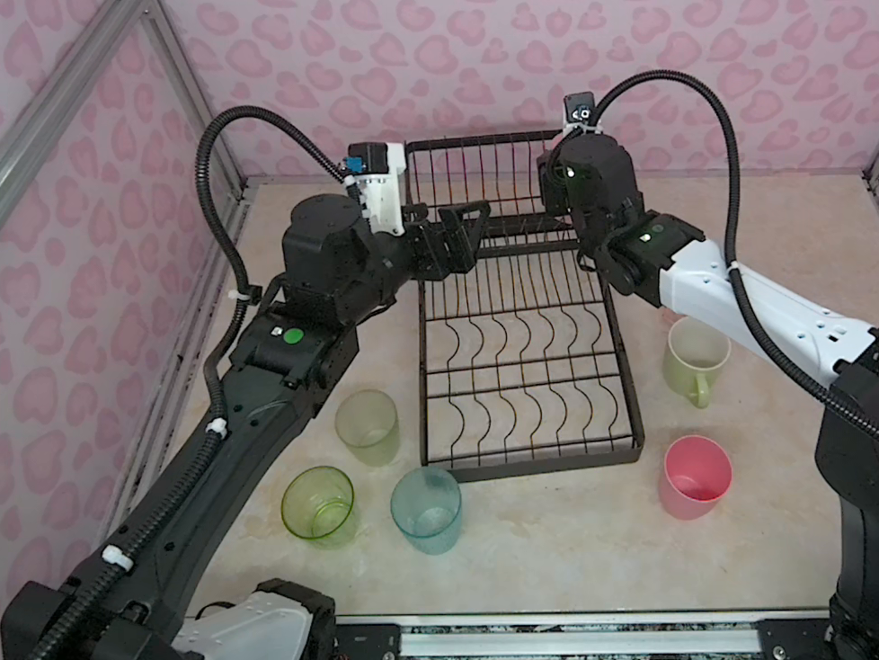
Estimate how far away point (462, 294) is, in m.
1.038
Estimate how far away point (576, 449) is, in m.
0.887
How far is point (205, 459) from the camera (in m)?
0.463
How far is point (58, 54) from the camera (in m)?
0.817
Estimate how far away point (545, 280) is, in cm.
105.7
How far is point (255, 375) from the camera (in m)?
0.519
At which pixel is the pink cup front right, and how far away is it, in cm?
(696, 473), 85.9 cm
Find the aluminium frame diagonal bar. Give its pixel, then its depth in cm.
(122, 9), 88.6 cm
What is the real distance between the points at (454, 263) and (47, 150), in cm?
47.9
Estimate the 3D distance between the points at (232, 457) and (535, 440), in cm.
49.1
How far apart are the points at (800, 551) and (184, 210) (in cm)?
103.9
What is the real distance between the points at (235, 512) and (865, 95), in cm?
111.6
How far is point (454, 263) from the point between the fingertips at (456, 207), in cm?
9.6
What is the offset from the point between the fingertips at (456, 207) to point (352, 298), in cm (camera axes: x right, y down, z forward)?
-7.8, 8.7, -14.5
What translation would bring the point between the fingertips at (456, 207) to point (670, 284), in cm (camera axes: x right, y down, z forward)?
20.8, 7.6, -12.9
